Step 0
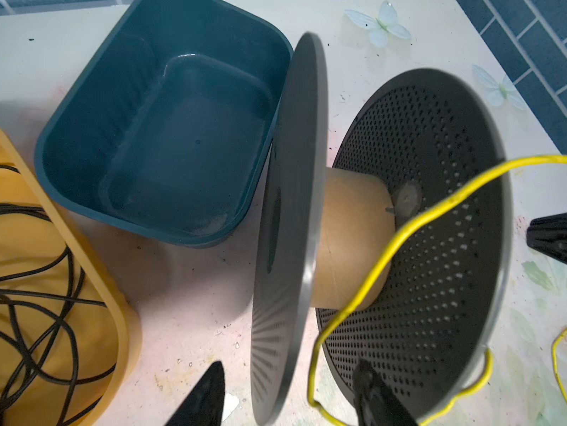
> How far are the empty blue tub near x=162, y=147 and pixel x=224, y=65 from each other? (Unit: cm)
13.6 centimetres
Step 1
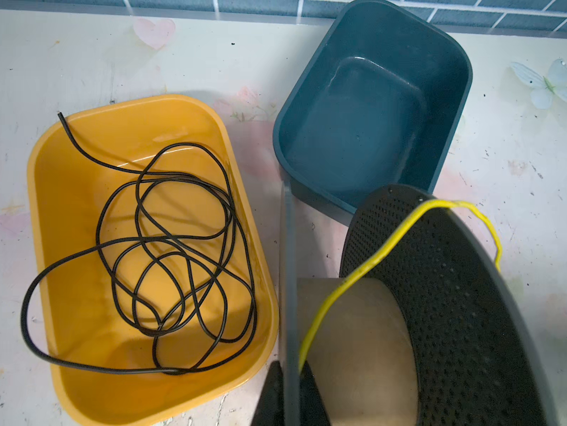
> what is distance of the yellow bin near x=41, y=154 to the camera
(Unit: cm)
20.9 centimetres
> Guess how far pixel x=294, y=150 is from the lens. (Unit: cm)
30.0 centimetres
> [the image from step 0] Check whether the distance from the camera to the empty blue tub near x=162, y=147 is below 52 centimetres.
yes
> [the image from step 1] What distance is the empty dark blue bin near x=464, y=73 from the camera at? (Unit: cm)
28.3 centimetres
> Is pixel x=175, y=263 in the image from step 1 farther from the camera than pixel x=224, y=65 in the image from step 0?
no
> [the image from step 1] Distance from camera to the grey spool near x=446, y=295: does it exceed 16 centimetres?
no
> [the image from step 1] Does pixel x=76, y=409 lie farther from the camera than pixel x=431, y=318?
yes
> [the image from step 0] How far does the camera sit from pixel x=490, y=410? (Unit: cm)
24.7 centimetres
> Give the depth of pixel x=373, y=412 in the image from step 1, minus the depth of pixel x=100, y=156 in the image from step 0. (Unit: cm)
-14.3 centimetres
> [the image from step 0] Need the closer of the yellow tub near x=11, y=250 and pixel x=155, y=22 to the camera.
the yellow tub near x=11, y=250
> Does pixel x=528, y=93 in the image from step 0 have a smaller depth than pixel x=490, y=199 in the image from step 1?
no
